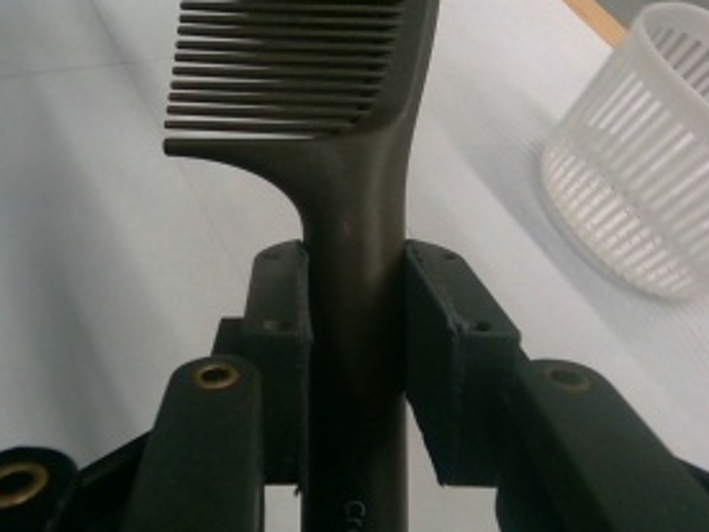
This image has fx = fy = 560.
Could you estimate how far the point at (62, 222) is from the camera? Tell me briefly. It's 0.217 m away.
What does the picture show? A dark gripper holds a dark comb upright above a pale surface, with a white slotted plastic basket on the right.
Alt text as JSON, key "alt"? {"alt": "A robot gripper holding a dark comb by its handle, with a white slotted basket nearby"}
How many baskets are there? There is one basket.
I'm trying to figure out if the white basket near (707, 173) or the dark comb near (324, 109) is closer to the camera. Which? Tell me briefly. The dark comb.
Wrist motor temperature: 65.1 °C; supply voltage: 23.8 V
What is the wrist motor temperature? The wrist motor temperature is 65.1 °C.
